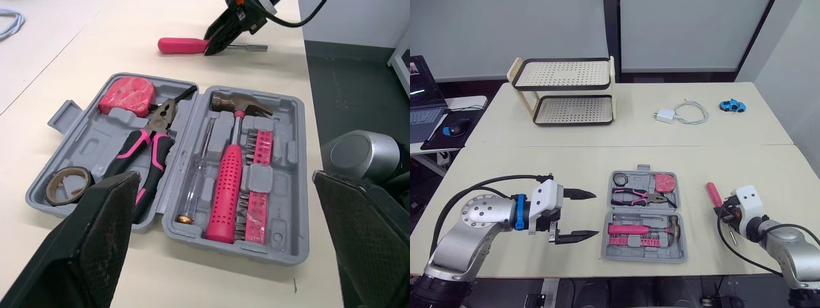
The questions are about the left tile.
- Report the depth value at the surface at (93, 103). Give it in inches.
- Estimated at 11.7 inches.
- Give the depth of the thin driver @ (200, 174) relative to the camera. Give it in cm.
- 24.7 centimeters or so.
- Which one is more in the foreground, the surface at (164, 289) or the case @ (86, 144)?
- Going with the surface at (164, 289).
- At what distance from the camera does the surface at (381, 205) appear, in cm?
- Somewhere near 6.7 centimeters.
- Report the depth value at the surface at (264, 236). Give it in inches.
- Depth: 8.2 inches.
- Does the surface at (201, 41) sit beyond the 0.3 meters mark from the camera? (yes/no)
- yes
